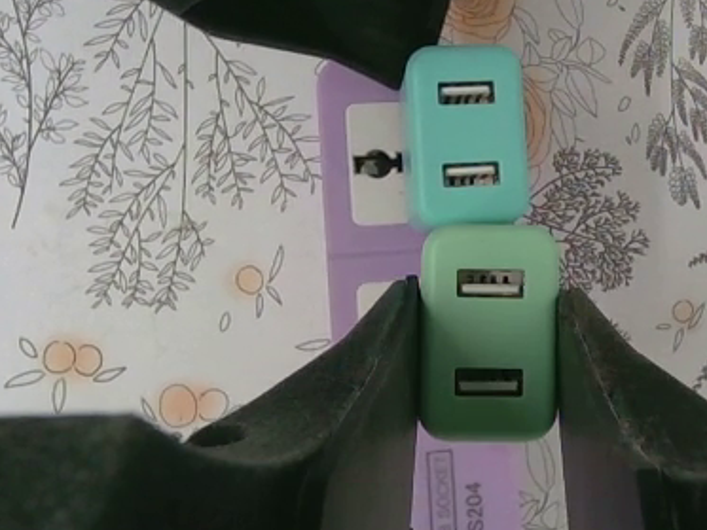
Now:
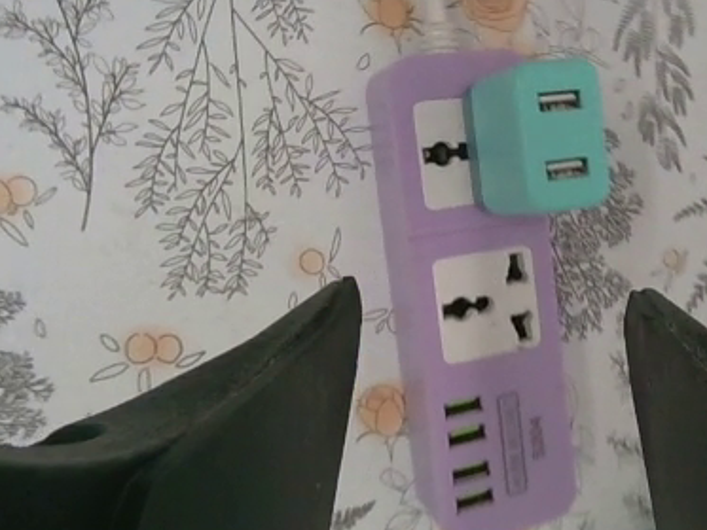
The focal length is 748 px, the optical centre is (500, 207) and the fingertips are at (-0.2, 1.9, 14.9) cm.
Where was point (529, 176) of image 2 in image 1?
[422, 181]
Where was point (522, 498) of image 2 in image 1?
out of view
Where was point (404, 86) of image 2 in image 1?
[337, 86]
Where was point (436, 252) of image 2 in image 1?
[363, 274]
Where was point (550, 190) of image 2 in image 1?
[447, 198]
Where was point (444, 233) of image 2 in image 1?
[373, 254]
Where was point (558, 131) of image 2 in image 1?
[464, 129]
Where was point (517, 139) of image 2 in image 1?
[415, 138]
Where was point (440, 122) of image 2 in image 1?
[377, 127]
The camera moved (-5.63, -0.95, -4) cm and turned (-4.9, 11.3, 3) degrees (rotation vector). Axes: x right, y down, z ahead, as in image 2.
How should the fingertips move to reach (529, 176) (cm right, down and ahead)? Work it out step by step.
Same point in image 1: (422, 181)
Lens distortion: small
Without the rotation = (422, 181) rotated by (4.9, -11.3, -3) degrees = (264, 122)
Disparity in x = 264 − 529 = -265 px
Pixels from centre = 264 − 500 = -236 px
Depth = (focal length × move right − pixels from centre × move ahead) ÷ disparity = (748 × (-5.63) − (-236) × (-4)) ÷ (-265) = (-4211.24 − 944) ÷ (-265) = -5155.24 ÷ (-265) = 19.5 cm
Right of the camera = (x − centre x) × depth ÷ focal length = (529 − 500) × 19.5 ÷ 748 = 0.8 cm
Down from the camera = (y − centre y) × depth ÷ focal length = (176 − 207) × 19.5 ÷ 748 = -0.8 cm
Offset = (right, down, depth) − fingertips = (0.8, -0.8, 19.5) − (-0.2, 1.9, 14.9) = (1.0, -2.7, 4.6) cm
Between the fingers? no
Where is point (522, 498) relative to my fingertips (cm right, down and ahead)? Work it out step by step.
Same point in image 1: out of view, so can't triangulate
Depth ≈ 24.7 cm
Right of the camera = (x − centre x) × depth ÷ focal length = (522 − 500) × 24.7 ÷ 748 = 0.7 cm
Down from the camera = (y − centre y) × depth ÷ focal length = (498 − 207) × 24.7 ÷ 748 = 9.6 cm
Offset = (right, down, depth) − fingertips = (0.7, 9.6, 24.7) − (-0.2, 1.9, 14.9) = (0.9, 7.7, 9.8) cm
Between the fingers? no
